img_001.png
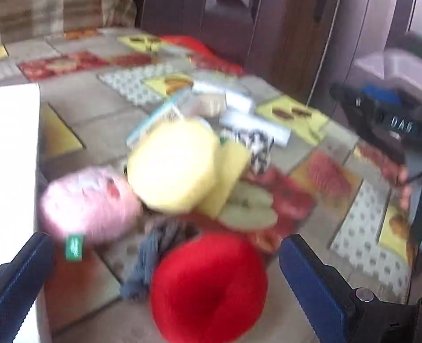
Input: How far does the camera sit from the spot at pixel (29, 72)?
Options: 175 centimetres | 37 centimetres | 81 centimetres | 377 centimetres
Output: 37 centimetres
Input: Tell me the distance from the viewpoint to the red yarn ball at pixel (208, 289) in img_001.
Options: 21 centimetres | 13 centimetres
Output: 13 centimetres
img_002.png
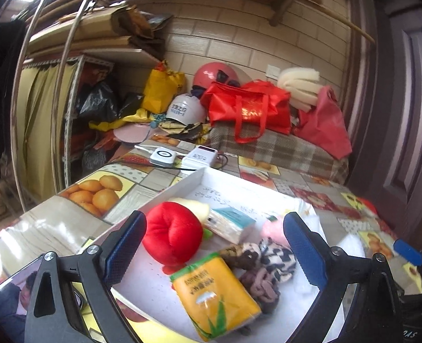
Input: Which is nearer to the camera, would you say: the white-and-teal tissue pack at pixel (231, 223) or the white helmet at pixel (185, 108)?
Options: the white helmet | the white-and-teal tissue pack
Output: the white-and-teal tissue pack
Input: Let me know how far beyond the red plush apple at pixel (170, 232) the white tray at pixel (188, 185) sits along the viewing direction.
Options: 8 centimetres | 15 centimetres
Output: 15 centimetres
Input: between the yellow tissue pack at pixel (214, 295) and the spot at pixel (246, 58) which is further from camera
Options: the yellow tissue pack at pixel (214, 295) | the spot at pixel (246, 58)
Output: the spot at pixel (246, 58)
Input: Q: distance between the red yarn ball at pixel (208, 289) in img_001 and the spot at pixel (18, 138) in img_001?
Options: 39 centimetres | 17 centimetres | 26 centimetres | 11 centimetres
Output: 26 centimetres
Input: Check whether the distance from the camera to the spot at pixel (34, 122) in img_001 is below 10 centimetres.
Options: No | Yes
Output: No
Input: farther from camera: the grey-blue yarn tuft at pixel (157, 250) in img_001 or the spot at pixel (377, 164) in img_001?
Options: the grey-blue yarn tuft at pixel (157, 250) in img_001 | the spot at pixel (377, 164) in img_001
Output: the spot at pixel (377, 164) in img_001
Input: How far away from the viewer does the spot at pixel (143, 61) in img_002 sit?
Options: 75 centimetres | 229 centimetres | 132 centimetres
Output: 75 centimetres
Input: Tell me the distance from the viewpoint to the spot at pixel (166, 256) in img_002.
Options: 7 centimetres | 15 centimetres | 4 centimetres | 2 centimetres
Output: 15 centimetres
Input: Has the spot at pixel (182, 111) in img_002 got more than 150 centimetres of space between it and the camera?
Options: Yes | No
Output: No
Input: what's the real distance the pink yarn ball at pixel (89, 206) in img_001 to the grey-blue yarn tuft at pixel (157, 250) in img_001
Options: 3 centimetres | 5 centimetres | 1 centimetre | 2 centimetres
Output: 5 centimetres
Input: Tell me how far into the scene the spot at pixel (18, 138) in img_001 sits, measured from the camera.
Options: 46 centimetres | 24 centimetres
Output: 24 centimetres
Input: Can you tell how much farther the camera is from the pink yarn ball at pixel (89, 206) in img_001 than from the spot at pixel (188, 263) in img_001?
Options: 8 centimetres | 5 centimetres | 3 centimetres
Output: 3 centimetres
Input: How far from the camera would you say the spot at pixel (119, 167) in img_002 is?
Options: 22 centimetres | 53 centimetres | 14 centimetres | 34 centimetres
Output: 34 centimetres
